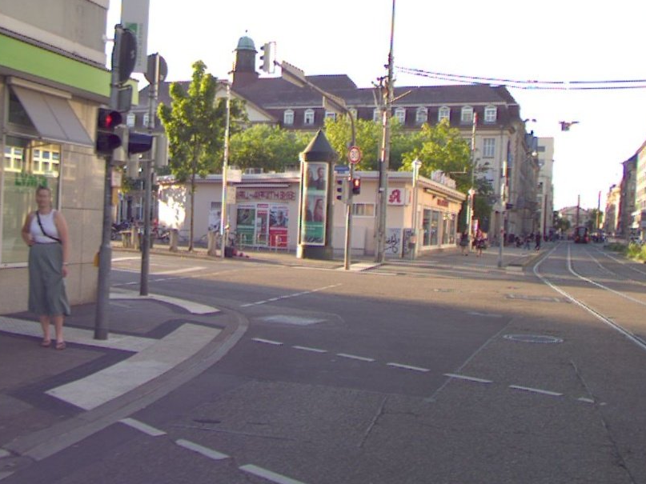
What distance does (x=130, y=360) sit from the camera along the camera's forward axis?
8.02m

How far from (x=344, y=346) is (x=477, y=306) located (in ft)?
20.7

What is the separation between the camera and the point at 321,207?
33981 millimetres

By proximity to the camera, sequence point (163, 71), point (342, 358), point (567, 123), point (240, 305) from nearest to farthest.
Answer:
1. point (342, 358)
2. point (240, 305)
3. point (163, 71)
4. point (567, 123)

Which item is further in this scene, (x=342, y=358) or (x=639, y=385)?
(x=342, y=358)

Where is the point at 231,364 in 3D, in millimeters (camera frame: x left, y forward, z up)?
(952, 8236, -1229)

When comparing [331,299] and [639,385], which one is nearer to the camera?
[639,385]

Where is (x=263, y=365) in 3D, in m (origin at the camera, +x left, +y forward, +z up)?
(0.63, 8.30, -1.23)

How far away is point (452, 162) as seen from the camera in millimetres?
65329

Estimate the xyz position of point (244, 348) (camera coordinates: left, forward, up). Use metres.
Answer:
(0.93, 9.37, -1.21)

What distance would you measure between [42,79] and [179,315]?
392 centimetres

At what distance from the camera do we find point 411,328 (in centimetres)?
1196

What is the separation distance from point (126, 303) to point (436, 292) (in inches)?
306

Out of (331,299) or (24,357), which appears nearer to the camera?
(24,357)

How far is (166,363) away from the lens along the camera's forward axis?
792cm

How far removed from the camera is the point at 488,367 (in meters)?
8.87

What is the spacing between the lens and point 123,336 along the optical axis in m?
9.38

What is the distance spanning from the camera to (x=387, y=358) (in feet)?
30.0

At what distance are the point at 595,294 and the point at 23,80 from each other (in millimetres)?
14105

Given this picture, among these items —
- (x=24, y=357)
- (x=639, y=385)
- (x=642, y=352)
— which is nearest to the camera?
(x=24, y=357)

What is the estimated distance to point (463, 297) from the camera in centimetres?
1725

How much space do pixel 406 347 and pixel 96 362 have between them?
396cm

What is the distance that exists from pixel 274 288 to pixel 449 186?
33.8m
